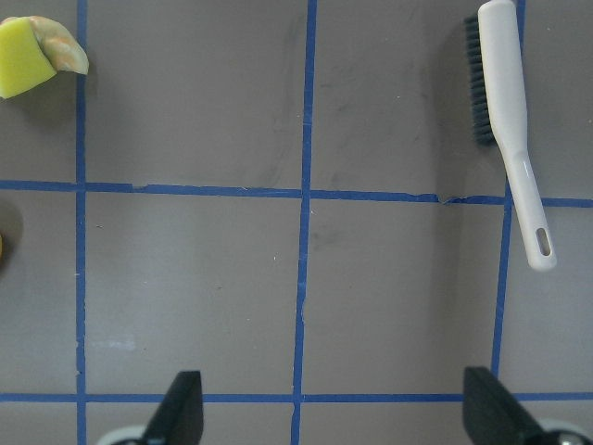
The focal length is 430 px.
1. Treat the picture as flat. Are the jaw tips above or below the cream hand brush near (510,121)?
Below.
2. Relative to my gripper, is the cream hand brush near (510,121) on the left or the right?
Right.
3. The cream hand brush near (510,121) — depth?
Around 43.3 cm.
